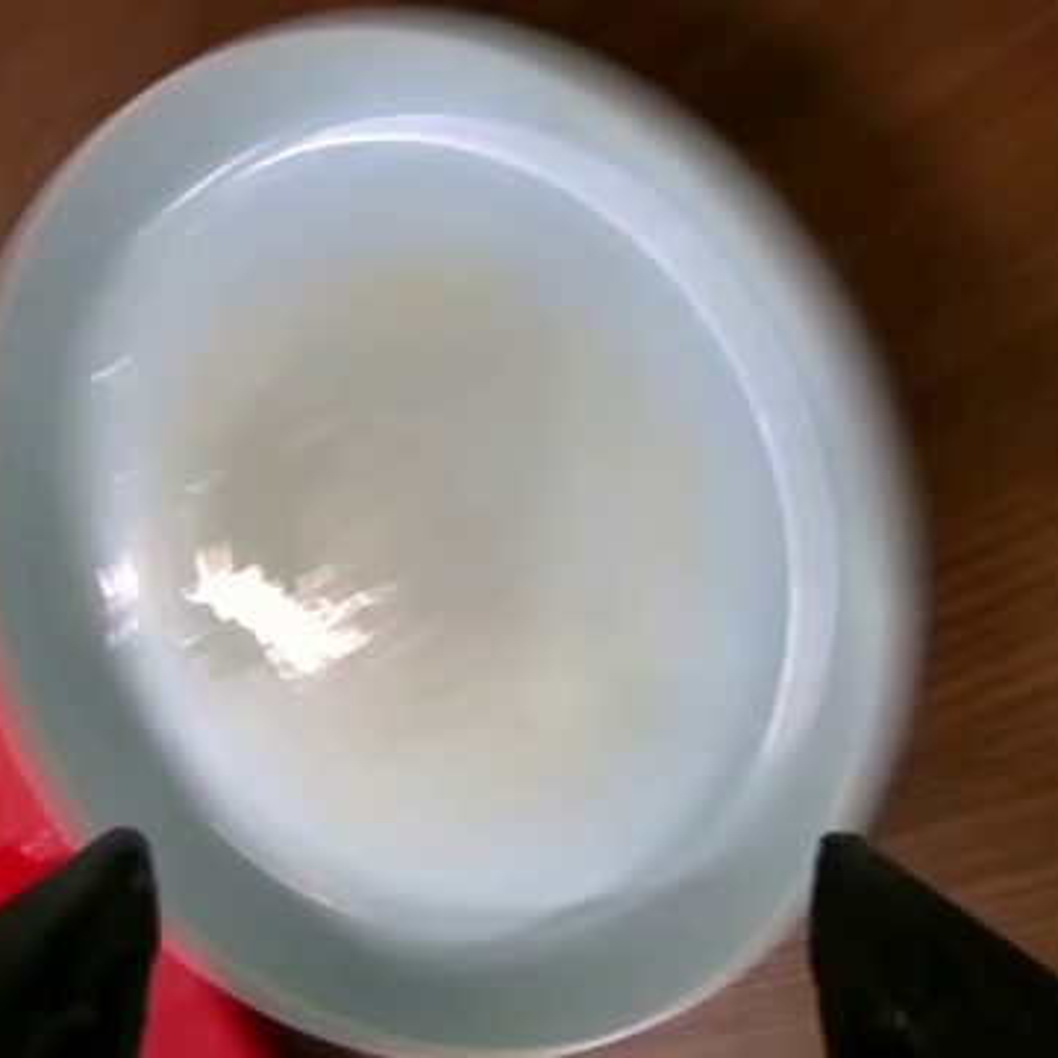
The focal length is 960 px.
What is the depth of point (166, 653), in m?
0.213
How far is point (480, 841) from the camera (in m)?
0.193
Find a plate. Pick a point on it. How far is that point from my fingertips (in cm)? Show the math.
Where the fingertips would meet: pixel (480, 875), depth ≈ 9.5 cm
Plate: pixel (436, 509), depth ≈ 18.1 cm
Forward = object depth - fingertip depth = 18.1 - 9.5 = 8.6 cm
Right of the fingertips ≈ -0.8 cm
Down from the fingertips ≈ -3.8 cm
Distance = sqrt(forward^2 + right^2 + down^2) = sqrt(8.6^2 + (-0.8)^2 + (-3.8)^2) = 9.4 cm
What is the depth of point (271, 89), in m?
0.160
